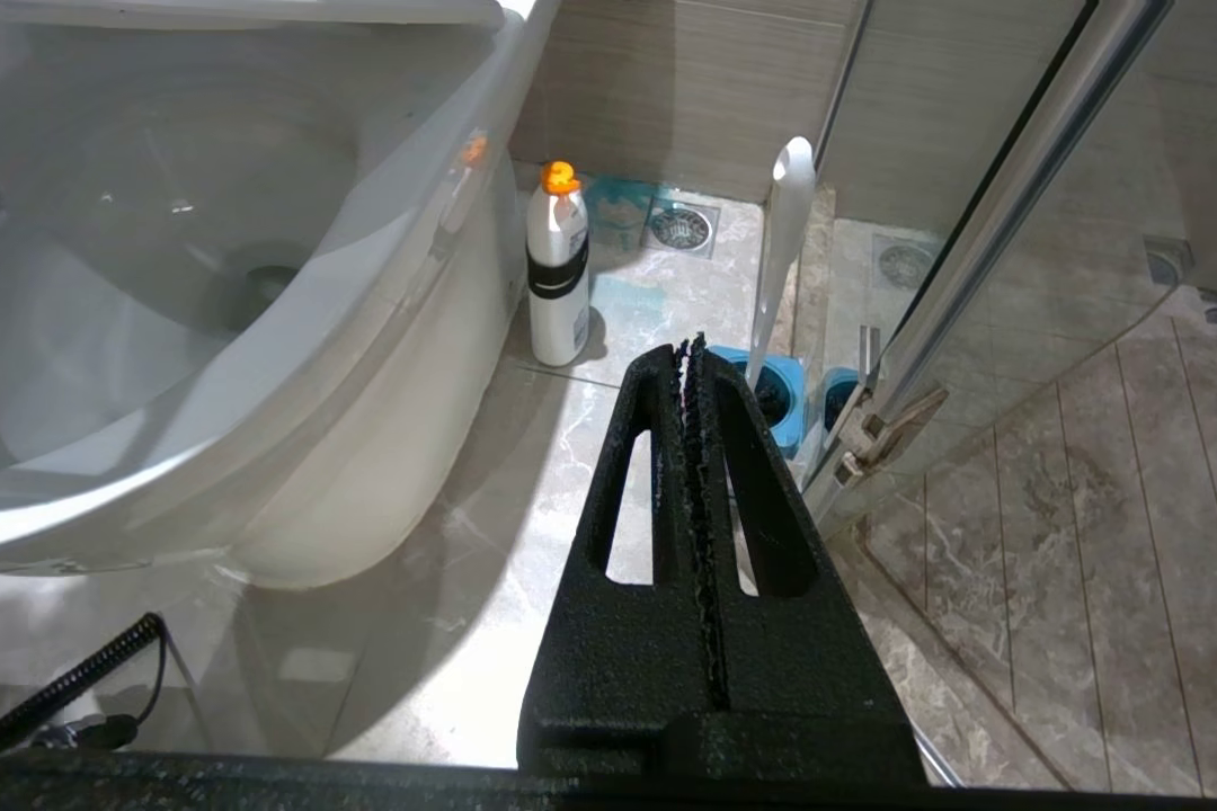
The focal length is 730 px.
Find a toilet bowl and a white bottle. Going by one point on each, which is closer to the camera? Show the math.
Toilet bowl: pixel (88, 283), depth: about 55.5 cm
White bottle: pixel (559, 270), depth: about 68.8 cm
Depths: 55.5 < 68.8
Closer: toilet bowl
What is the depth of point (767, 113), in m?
0.885
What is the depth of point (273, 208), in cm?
62.3
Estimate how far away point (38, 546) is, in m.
0.332
